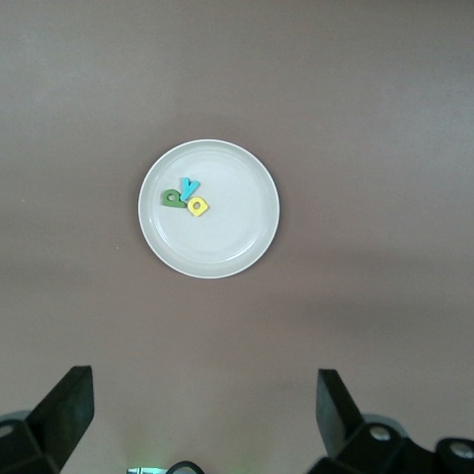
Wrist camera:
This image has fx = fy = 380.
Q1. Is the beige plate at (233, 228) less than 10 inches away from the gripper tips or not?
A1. No

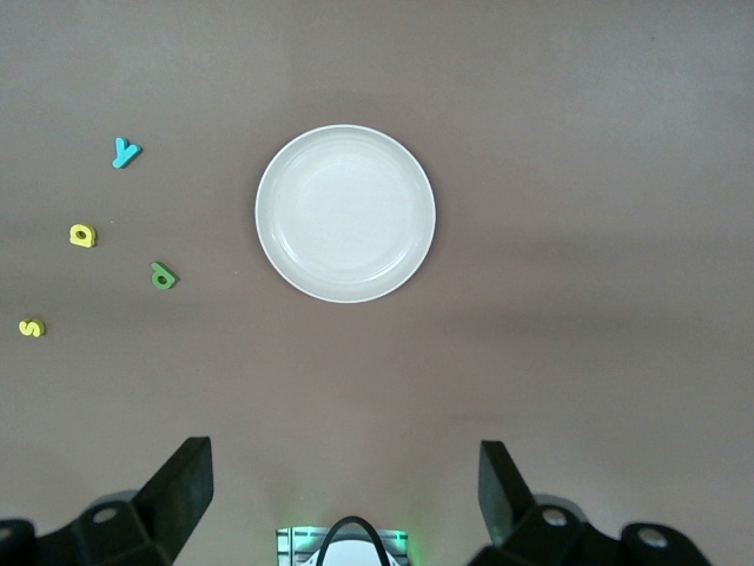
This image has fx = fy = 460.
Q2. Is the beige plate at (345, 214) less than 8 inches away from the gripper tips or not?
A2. No

